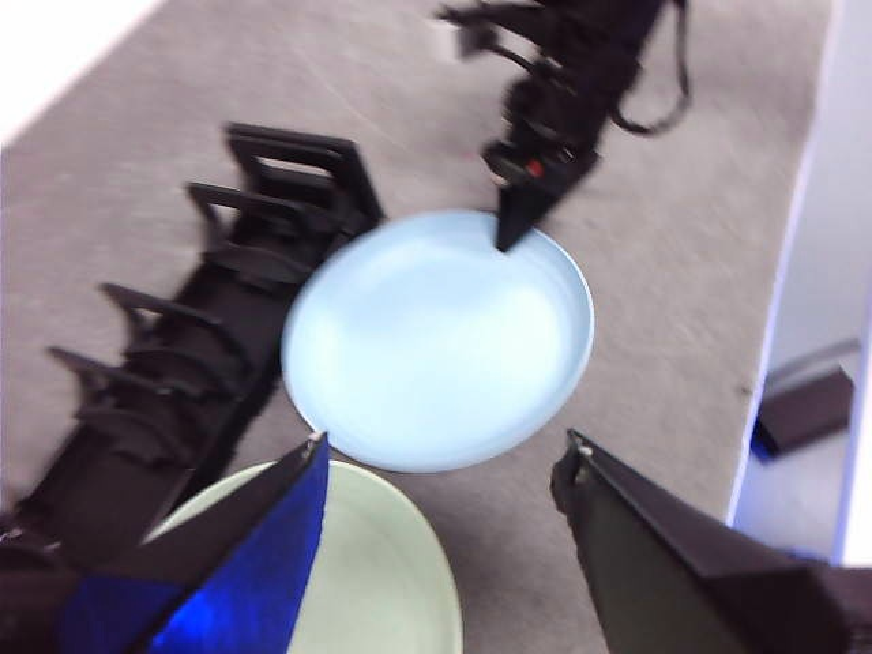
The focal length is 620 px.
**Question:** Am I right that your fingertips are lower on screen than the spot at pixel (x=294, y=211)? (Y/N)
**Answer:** Y

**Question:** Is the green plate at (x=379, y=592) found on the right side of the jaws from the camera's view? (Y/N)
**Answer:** N

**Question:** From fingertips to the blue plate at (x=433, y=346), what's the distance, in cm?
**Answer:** 28.8 centimeters

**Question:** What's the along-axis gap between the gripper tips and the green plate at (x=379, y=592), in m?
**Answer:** 0.151 meters

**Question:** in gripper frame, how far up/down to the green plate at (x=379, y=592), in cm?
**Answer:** down: 18.1 centimeters

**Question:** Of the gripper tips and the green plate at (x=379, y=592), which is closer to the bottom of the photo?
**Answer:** the green plate at (x=379, y=592)

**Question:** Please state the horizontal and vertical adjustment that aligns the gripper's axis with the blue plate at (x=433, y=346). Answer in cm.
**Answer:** left: 0.9 centimeters, down: 8.8 centimeters

